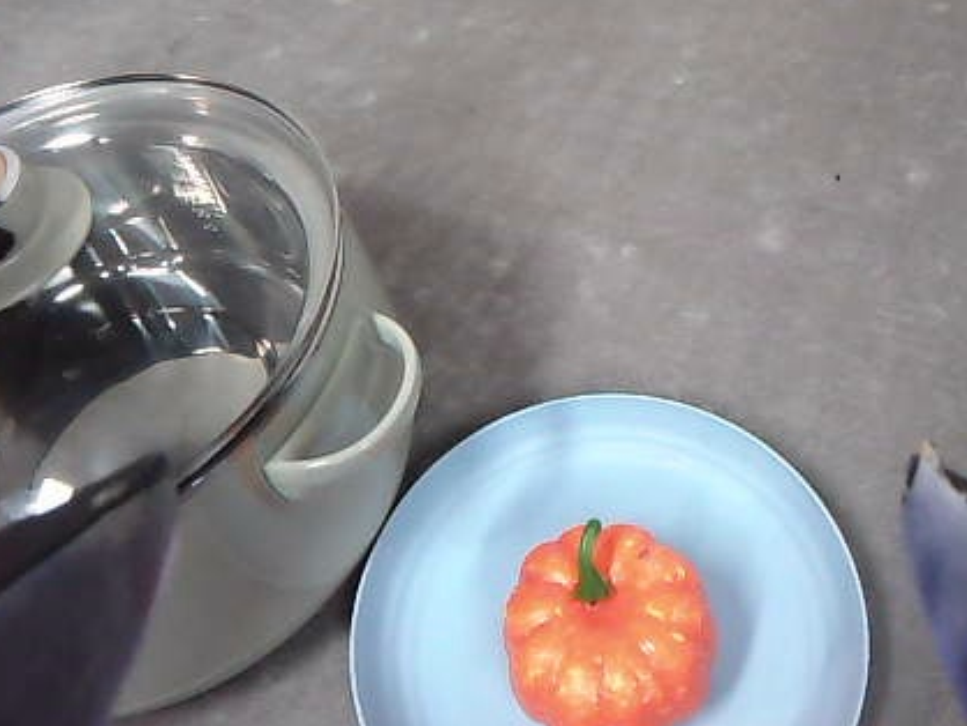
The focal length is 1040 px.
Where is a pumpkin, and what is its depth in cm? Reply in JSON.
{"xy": [607, 636], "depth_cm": 36.5}
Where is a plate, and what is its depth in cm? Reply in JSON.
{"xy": [780, 539], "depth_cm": 43.2}
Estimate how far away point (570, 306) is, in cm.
53.1
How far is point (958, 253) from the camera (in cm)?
52.0
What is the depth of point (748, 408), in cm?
48.1
